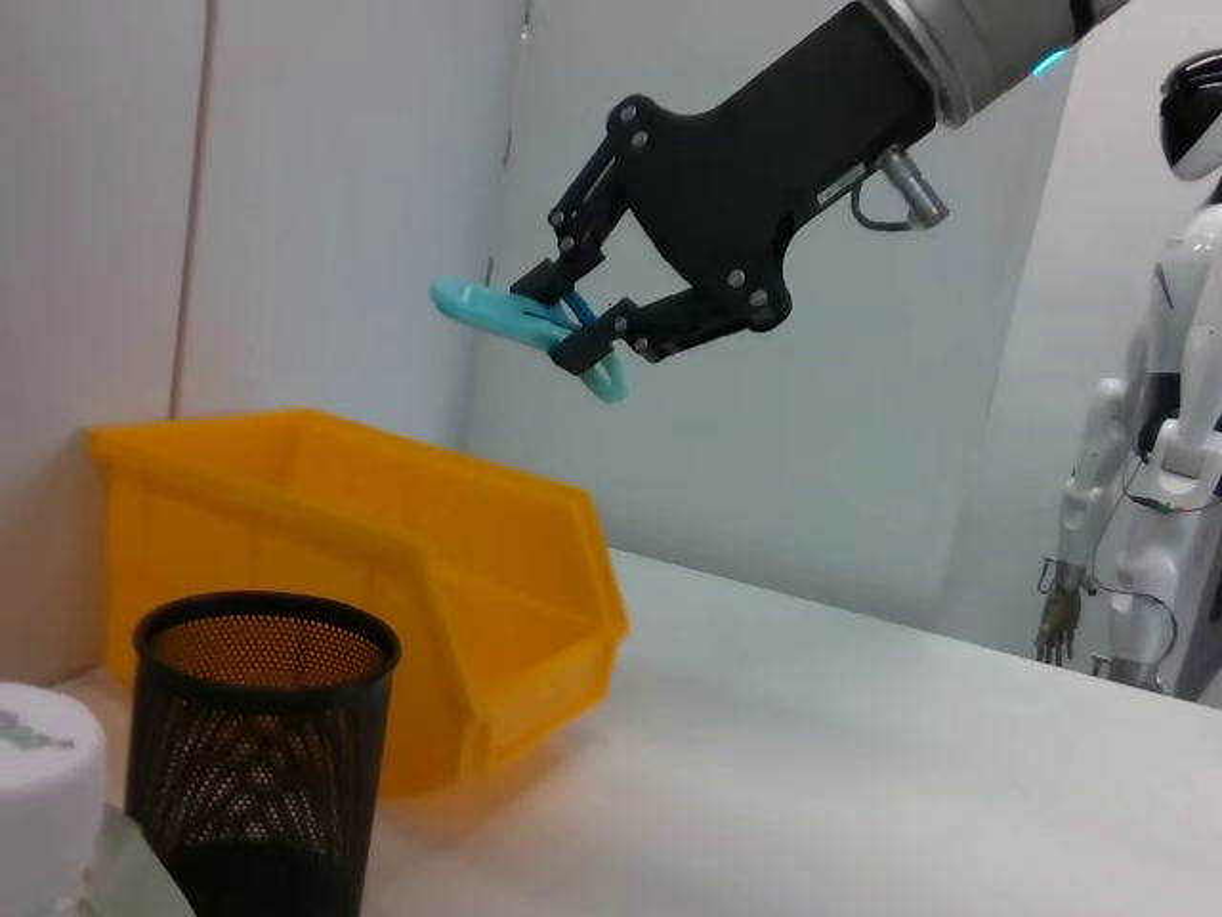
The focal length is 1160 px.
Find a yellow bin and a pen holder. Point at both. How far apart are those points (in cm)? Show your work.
Yellow bin: at (363, 572), depth ≈ 46.2 cm
Pen holder: at (264, 746), depth ≈ 34.3 cm
Difference across the image ≈ 4.0 cm
Depth difference = 46.2 - 34.3 = 11.9 cm
Total distance = √(difference across the image² + depth difference²) = √(4.0² + 11.9²) = 12.6 cm
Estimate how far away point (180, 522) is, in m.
0.503
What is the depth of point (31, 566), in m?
0.506
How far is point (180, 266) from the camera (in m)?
0.551
